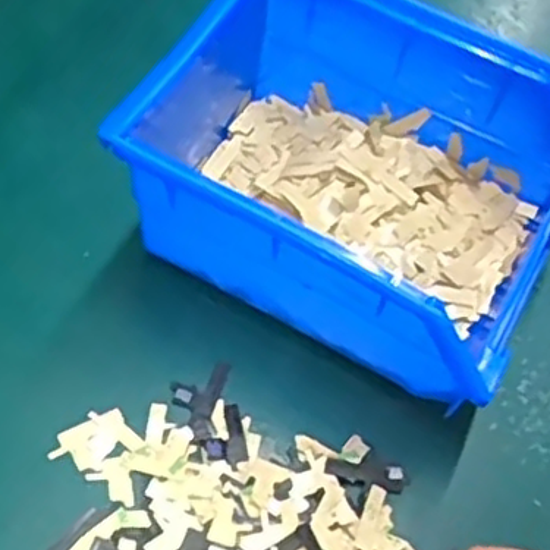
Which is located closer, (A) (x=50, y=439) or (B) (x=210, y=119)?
(A) (x=50, y=439)

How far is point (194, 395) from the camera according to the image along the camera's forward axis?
11.66 inches

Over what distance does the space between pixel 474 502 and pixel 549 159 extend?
12.3 centimetres

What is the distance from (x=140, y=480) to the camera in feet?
0.91

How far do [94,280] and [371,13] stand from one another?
13.5 cm

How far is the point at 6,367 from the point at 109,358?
0.03 metres

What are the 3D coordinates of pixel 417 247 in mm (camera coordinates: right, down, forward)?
(50, -10, 312)

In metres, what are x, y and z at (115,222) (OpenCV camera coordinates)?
(-0.060, -0.019, 0.326)

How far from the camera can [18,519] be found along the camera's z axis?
269 mm

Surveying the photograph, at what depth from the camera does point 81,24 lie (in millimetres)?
376

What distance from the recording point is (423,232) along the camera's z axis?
31.3cm

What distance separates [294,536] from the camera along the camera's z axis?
26.8 cm

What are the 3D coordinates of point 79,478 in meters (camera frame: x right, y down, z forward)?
(-0.063, 0.066, 0.278)

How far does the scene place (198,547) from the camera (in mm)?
263

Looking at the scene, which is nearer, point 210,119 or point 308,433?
point 308,433

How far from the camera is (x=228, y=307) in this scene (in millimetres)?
315

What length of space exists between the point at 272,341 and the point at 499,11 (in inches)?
8.17

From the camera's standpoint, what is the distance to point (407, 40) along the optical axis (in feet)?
1.01

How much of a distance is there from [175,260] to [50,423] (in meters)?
0.07

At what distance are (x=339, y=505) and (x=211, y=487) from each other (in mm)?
41
